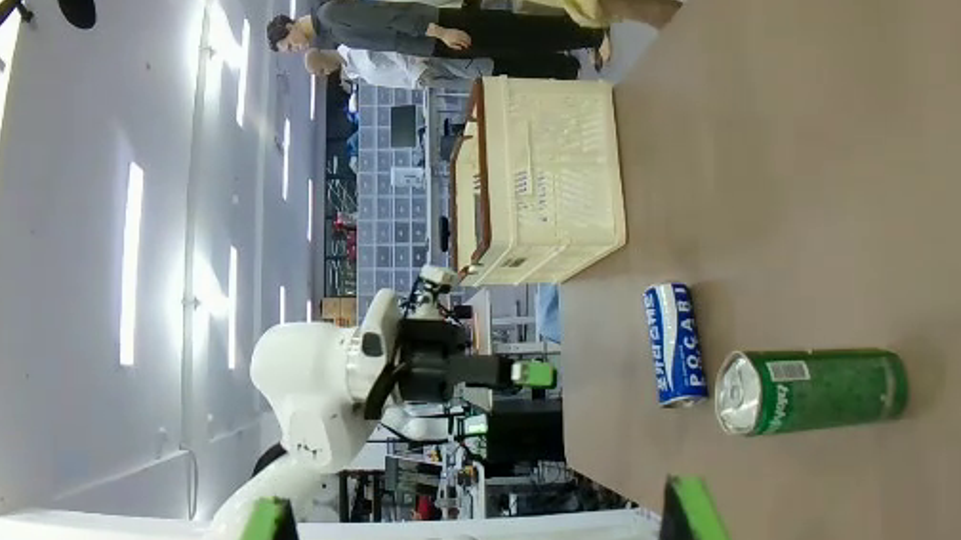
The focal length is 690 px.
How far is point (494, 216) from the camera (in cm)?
88.2
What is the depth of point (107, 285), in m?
2.582
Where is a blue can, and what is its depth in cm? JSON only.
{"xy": [666, 300], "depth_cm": 69.8}
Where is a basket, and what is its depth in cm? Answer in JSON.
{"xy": [538, 210], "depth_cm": 88.9}
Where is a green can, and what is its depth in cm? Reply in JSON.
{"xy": [773, 392], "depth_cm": 35.8}
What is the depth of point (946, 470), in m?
0.327
